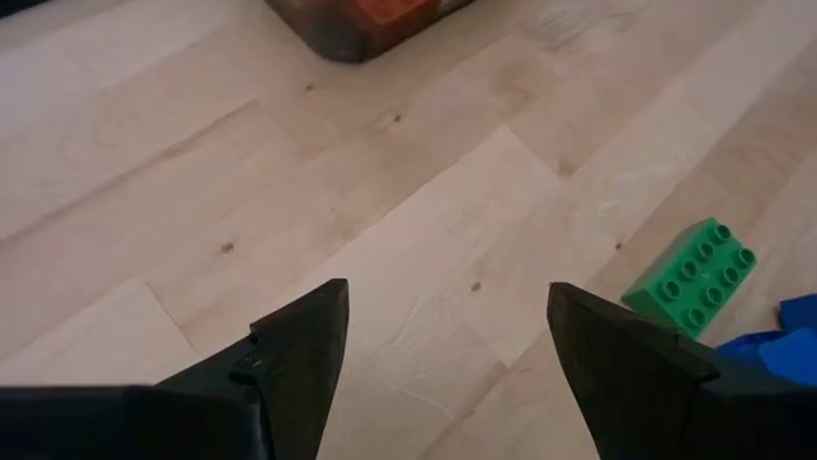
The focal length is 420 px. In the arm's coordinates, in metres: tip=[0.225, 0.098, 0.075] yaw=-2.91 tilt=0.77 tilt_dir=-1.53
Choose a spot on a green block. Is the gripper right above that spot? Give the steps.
Green block: at (679, 294)
Where the gripper would land: (399, 351)
Error right in the image ≈ 0.135 m
Error up in the image ≈ 0.027 m
Image right, in the arm's axes = (cos(yaw), sin(yaw)) = (cos(-2.91), sin(-2.91)) = (-0.973, -0.230)
Image up, in the arm's axes = (-sin(yaw), cos(yaw)) = (0.230, -0.973)
Move = error right · image right + error up · image up = 0.135 · (-0.973, -0.230) + 0.027 · (0.230, -0.973) = (-0.125, -0.057) m
Target = tip + move = (0.225, 0.098) + (-0.125, -0.057) = (0.100, 0.041) m
Length of the move = √((-0.125)² + (-0.057)²) = 0.137 m
Lined up (within 0.02 m)? 0.137 ≥ 0.02, so no
